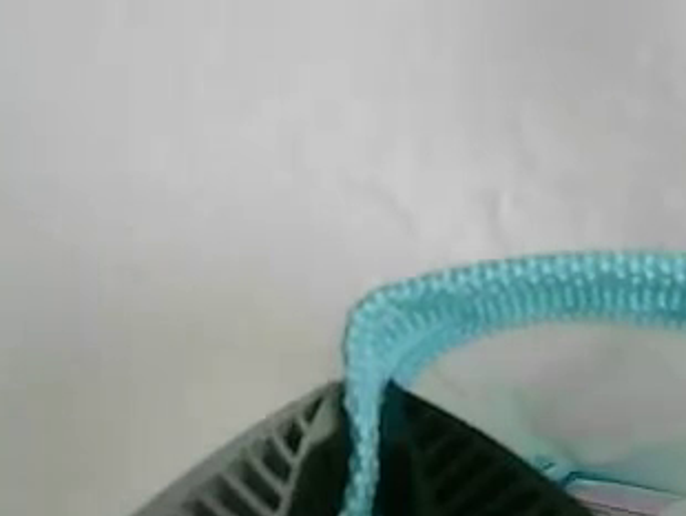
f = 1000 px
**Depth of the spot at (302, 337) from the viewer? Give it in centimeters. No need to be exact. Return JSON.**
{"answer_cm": 29}

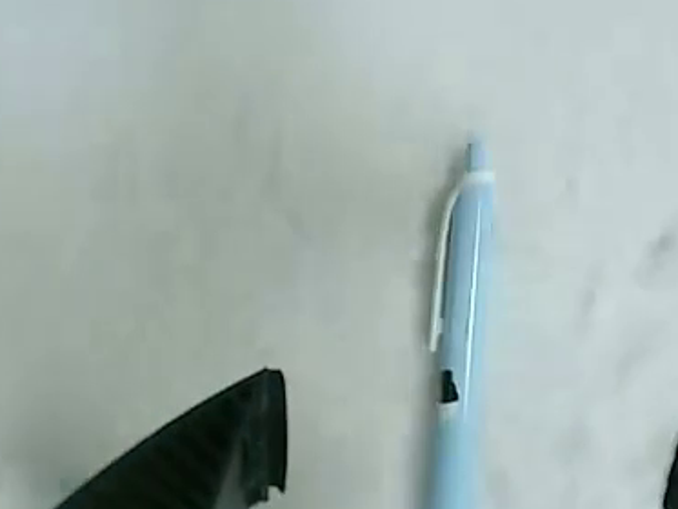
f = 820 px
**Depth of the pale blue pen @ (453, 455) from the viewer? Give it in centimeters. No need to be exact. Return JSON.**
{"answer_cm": 24}

